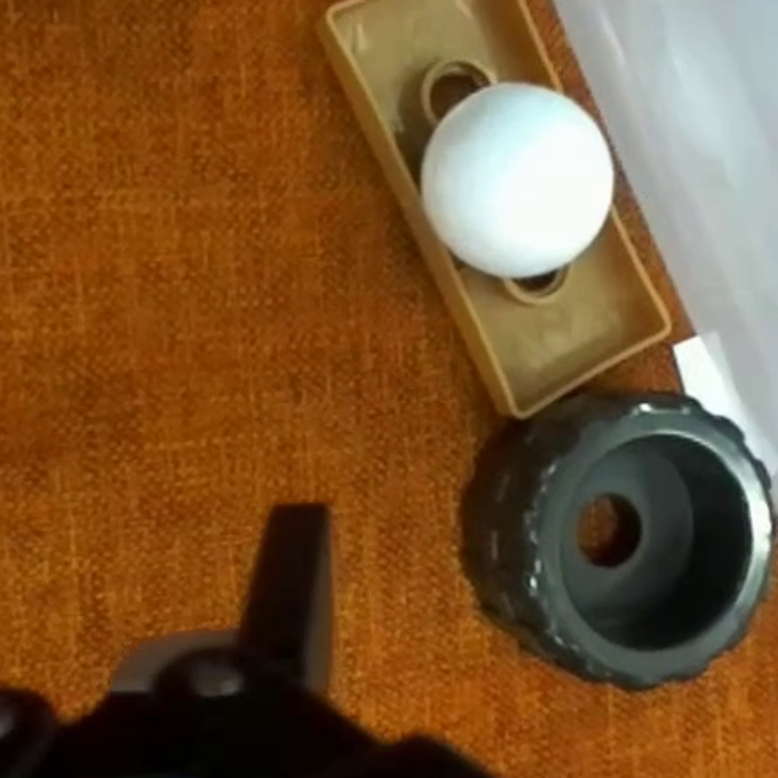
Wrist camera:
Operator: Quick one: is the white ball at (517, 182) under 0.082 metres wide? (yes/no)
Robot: Yes
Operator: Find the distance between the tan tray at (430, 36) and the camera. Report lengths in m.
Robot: 0.265 metres
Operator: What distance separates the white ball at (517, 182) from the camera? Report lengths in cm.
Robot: 23.7 centimetres
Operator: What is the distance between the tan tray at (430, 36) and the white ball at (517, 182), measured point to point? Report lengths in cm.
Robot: 4.7 centimetres
